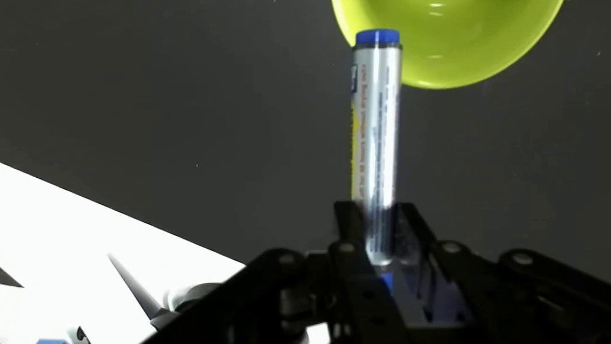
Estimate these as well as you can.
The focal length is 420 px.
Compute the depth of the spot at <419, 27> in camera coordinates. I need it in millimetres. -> 230 mm
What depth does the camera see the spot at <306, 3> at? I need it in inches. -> 11.0 in
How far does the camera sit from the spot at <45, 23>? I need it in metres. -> 0.349 m
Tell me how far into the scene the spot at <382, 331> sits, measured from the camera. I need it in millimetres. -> 84 mm
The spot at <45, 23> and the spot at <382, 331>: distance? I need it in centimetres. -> 38.2 cm
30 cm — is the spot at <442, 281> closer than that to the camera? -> Yes
